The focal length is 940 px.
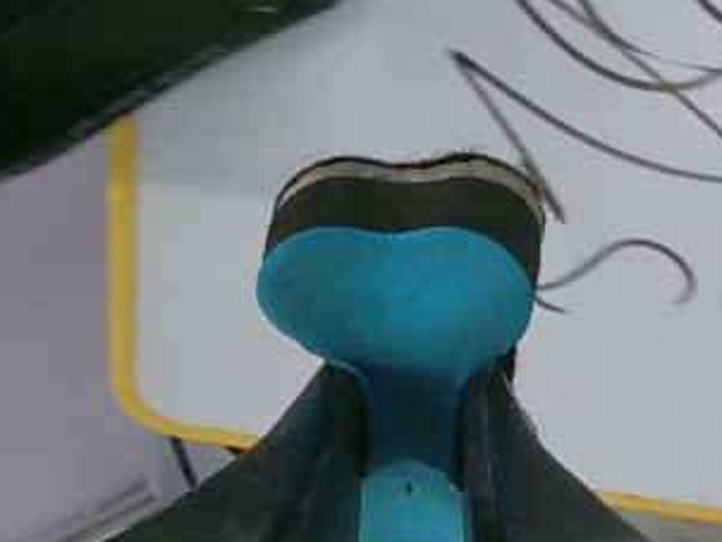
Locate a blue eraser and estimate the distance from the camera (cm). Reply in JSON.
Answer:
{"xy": [393, 299], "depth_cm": 11.9}

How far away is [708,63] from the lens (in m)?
0.20

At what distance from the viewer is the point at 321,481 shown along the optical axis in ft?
0.31

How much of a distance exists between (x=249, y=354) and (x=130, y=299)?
1.51 inches

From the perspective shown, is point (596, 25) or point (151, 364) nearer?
point (596, 25)

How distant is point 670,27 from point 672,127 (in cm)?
2.5

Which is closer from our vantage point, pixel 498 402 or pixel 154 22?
pixel 498 402

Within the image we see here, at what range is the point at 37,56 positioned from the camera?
0.622 ft

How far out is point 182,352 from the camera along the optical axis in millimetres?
280

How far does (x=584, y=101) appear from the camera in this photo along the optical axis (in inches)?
8.37

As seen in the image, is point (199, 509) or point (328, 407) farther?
point (328, 407)

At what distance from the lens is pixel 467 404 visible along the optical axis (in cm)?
12.0

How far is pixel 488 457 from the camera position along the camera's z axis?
99mm

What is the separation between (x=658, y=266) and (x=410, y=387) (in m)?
0.13

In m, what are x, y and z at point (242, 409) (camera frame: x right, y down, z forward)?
(-0.036, 0.043, 0.296)

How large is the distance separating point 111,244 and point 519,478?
179 millimetres

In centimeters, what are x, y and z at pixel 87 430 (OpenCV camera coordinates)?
(-24.1, 14.2, 86.0)

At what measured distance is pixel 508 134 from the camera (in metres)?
0.22
